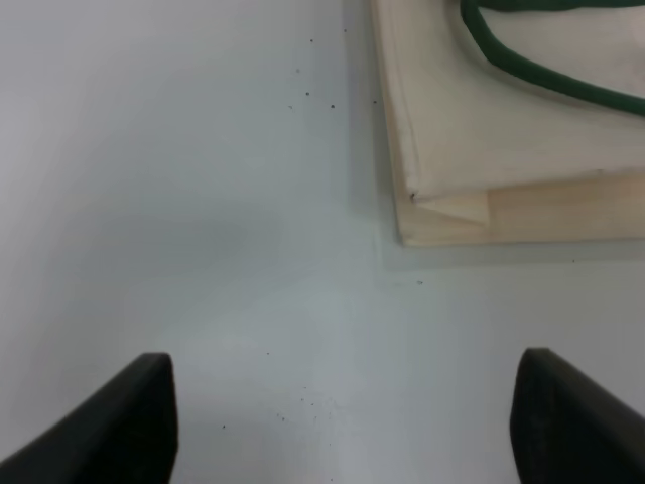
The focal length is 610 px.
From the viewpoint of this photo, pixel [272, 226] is 40.6 centimeters away.
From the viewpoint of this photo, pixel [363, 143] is 44.2 centimeters away.
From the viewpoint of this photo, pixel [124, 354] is 36.0 centimeters away.
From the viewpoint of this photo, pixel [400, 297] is 37.5 centimeters away.
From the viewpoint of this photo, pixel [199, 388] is 34.7 centimeters away.
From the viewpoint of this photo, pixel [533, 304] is 37.1 centimeters away.
